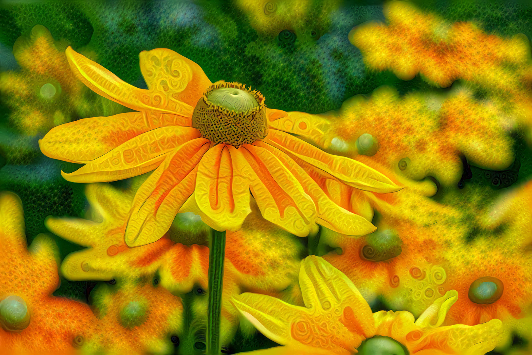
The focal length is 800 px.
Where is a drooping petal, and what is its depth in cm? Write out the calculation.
Location: (101, 134)
Edges: (41, 148), (189, 118)
Apparent size = sqrt((189 - 41)**2 + (148 - 118)**2) = 151 px
Actual size ~ 4.2 cm
Distance from the camera = focal length * actual size / apparent size = 800 * 4.2 / 151 = 22.3 cm
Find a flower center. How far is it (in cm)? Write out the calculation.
Location: (231, 114)
Edges: (194, 109), (265, 119)
Apparent size = sqrt((265 - 194)**2 + (119 - 109)**2) = 72 px
Actual size ~ 2.0 cm
Distance from the camera = focal length * actual size / apparent size = 800 * 2.0 / 72 = 22.2 cm
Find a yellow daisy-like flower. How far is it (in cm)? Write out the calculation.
Location: (207, 151)
Edges: (55, 127), (398, 188)
Apparent size = sqrt((398 - 55)**2 + (188 - 127)**2) = 348 px
Actual size ~ 9.6 cm
Distance from the camera = focal length * actual size / apparent size = 800 * 9.6 / 348 = 22.1 cm
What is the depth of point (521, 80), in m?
0.290
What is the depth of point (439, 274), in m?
0.268
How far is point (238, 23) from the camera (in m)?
0.274
